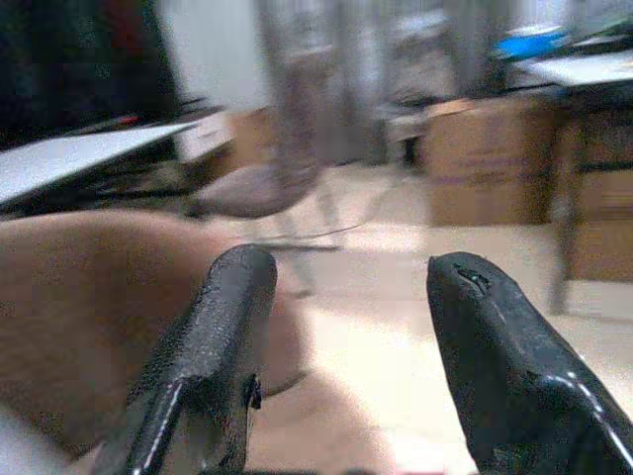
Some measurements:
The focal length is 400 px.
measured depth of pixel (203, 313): 66 mm
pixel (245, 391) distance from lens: 67 mm
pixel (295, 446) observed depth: 555 mm
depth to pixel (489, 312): 70 mm
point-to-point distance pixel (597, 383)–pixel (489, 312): 18 mm
